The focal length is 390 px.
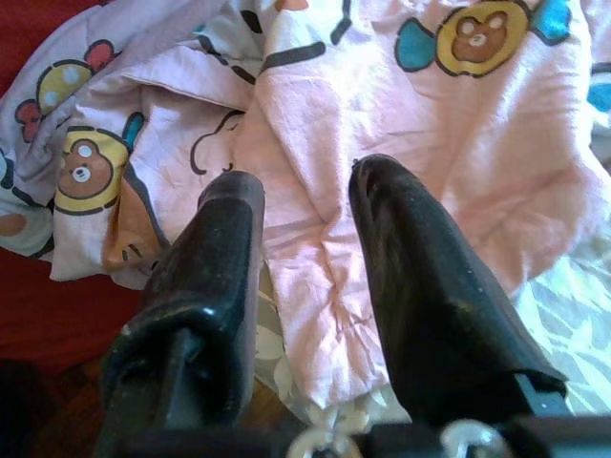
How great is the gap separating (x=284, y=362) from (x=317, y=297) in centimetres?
6.7

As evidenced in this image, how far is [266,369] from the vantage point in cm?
32.8

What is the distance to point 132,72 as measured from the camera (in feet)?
1.036

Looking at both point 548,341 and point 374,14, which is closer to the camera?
point 548,341

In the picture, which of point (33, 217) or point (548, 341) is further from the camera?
point (33, 217)

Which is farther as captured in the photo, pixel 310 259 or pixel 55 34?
pixel 55 34

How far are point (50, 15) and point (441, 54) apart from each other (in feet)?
1.226

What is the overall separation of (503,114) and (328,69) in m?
0.136

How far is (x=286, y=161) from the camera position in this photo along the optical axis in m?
0.303

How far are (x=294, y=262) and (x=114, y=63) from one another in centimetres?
26.4

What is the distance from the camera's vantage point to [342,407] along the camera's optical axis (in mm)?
296

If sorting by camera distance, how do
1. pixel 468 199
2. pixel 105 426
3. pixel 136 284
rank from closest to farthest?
1. pixel 105 426
2. pixel 468 199
3. pixel 136 284

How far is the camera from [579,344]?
283 millimetres

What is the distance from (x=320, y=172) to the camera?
29.7cm

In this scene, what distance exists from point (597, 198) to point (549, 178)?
0.029m

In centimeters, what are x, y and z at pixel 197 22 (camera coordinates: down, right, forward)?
(-18.8, -9.7, 35.0)

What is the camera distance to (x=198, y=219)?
72 mm

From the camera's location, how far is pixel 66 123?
37.7 centimetres

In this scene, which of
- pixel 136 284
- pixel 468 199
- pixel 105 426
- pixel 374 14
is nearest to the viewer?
pixel 105 426

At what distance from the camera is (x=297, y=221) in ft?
1.006

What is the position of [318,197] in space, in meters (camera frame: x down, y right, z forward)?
(-0.022, 0.013, 0.300)

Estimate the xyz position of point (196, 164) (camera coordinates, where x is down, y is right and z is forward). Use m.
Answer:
(-0.052, -0.091, 0.326)

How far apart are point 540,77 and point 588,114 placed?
4.0cm
